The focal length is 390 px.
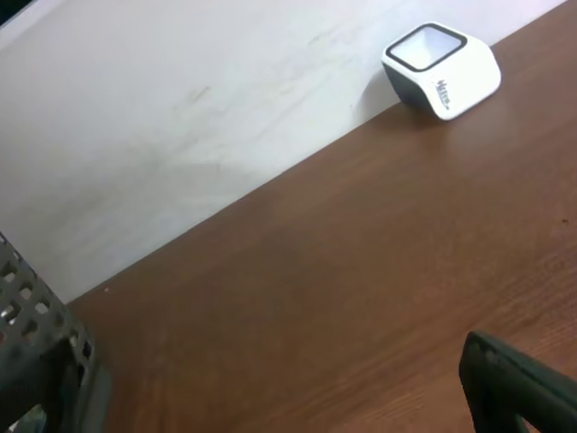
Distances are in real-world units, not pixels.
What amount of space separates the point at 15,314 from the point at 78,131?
0.30 m

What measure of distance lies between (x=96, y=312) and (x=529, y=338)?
0.58 metres

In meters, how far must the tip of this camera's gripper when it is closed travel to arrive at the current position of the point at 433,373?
0.20

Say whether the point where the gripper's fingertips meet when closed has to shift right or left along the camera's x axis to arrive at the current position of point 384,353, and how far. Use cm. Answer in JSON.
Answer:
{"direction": "right", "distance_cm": 7.4}

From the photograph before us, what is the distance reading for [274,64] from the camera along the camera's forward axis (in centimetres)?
56.1

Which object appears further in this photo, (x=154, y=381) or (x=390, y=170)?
(x=390, y=170)

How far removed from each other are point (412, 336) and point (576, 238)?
0.432 ft

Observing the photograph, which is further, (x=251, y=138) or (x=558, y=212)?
(x=251, y=138)

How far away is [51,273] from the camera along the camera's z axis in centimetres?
67.4

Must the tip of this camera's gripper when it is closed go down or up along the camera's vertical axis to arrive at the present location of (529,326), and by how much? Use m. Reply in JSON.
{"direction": "down", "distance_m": 0.035}

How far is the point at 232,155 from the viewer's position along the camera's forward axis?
616 millimetres

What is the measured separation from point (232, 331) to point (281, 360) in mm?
81

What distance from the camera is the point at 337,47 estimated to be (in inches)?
22.09

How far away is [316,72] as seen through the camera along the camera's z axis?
22.58 inches

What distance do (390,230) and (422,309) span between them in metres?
0.11

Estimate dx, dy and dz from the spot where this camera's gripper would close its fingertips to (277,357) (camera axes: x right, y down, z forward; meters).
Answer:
(-0.005, 0.088, 0.240)

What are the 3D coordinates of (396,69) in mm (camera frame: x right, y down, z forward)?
(138, -189, 507)

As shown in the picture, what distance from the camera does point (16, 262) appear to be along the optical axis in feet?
1.24

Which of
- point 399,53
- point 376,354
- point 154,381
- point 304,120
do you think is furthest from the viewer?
point 304,120

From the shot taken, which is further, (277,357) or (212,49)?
(212,49)

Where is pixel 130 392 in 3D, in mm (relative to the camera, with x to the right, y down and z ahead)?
(-167, 185, 401)

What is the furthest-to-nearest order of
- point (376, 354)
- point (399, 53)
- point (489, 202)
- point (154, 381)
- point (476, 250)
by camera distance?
point (399, 53) → point (154, 381) → point (489, 202) → point (476, 250) → point (376, 354)

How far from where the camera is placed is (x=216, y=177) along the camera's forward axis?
0.63m

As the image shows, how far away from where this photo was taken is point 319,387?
0.953ft

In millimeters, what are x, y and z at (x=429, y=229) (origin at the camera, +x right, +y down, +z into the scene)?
(128, 11, 361)

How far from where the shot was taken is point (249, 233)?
0.54 metres

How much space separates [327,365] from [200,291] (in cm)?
23.2
